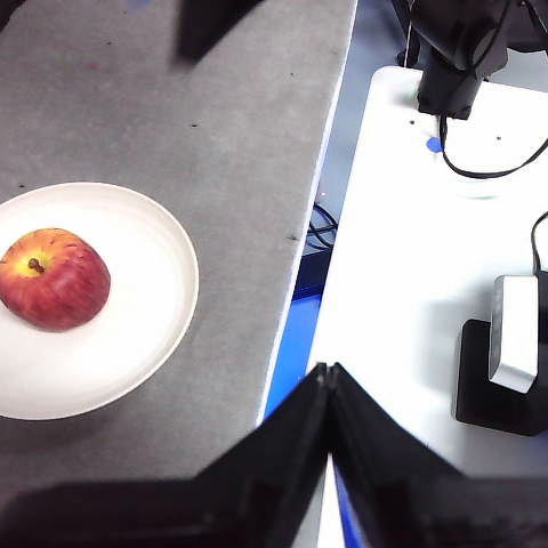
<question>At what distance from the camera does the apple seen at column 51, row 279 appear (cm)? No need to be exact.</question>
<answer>38 centimeters or so.</answer>
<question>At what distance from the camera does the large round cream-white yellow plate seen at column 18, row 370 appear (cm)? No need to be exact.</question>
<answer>39 centimeters or so.</answer>
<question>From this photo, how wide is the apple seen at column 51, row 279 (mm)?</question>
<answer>I'd say 79 millimeters.</answer>
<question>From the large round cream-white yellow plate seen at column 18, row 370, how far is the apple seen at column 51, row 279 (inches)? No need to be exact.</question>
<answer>That's roughly 3 inches.</answer>
